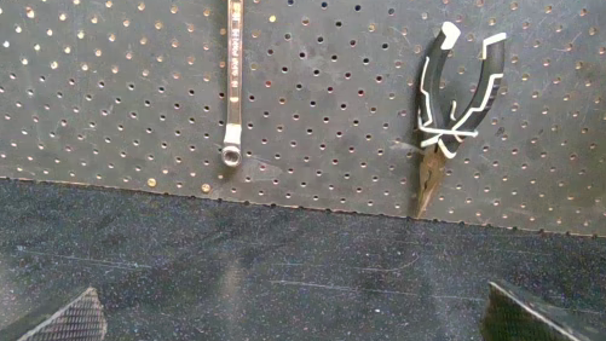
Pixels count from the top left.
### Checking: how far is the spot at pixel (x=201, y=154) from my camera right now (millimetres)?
~358 mm

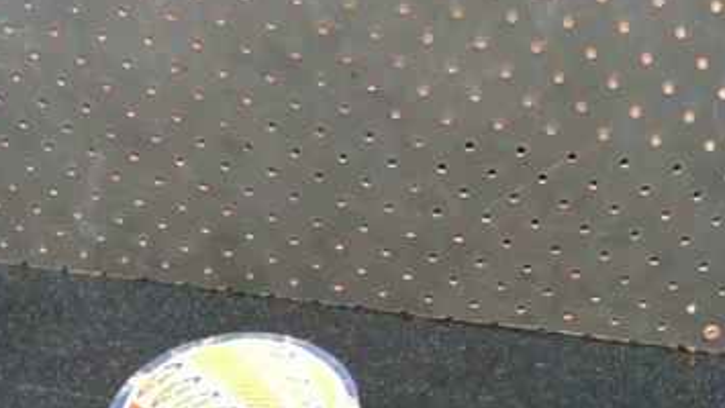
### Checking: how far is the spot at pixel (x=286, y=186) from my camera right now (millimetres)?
~363 mm

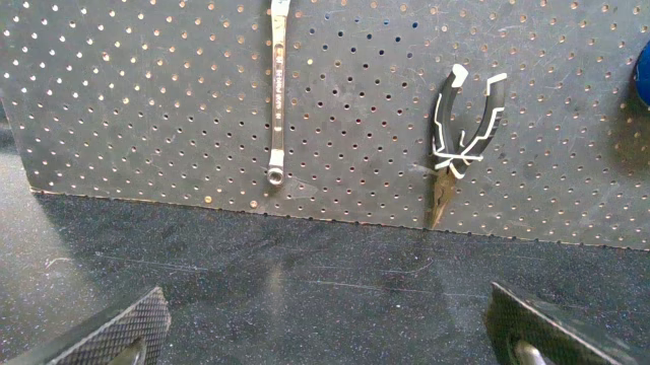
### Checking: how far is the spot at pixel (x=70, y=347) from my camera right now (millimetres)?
~67 mm

